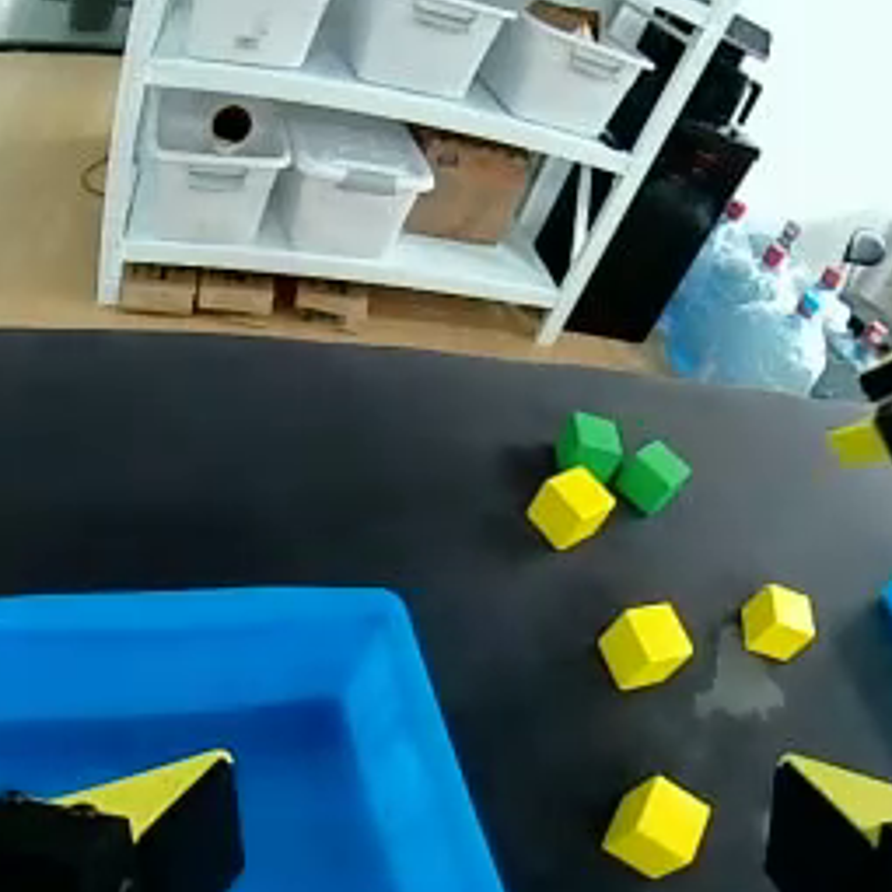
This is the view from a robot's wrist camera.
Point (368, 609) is 6.7 centimetres above the work surface.
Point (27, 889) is 18.7 centimetres above the work surface.
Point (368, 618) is 6.2 centimetres above the work surface.
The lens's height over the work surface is 27.9 centimetres.
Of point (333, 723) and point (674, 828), point (674, 828) is higher.
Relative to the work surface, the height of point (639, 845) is 1.9 centimetres.
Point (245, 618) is 6.5 centimetres above the work surface.
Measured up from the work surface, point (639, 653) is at 2.3 centimetres.
